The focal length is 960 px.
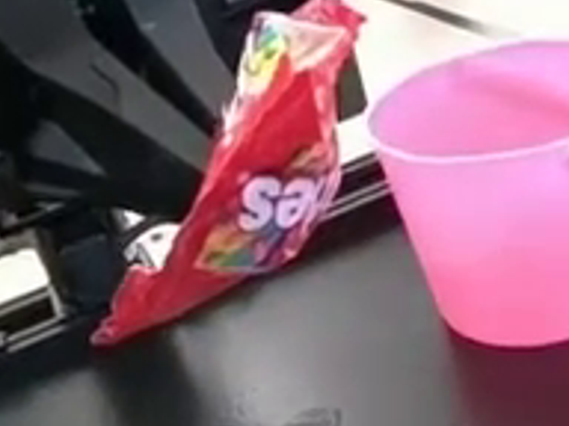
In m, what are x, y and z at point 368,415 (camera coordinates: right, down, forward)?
(0.043, 0.101, 0.471)

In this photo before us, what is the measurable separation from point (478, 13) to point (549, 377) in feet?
11.486

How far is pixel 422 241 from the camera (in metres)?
0.483

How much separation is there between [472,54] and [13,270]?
0.365m

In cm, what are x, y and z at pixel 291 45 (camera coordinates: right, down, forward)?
(0.2, -2.7, 15.9)

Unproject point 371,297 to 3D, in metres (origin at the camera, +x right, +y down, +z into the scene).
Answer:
(0.053, 0.050, 0.567)

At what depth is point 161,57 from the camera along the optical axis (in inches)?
8.75

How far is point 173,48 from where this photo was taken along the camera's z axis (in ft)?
0.733

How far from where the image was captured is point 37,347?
1.976 ft

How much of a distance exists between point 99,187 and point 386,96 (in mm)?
308

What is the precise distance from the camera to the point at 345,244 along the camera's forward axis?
0.638m

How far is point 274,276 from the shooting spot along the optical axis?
62.4 cm

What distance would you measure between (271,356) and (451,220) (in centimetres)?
14.8

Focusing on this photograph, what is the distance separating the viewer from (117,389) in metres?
0.560

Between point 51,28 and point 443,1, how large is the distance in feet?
12.987

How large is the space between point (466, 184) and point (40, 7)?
25.3 centimetres

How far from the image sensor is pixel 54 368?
0.602 m

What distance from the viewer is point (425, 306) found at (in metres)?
0.540
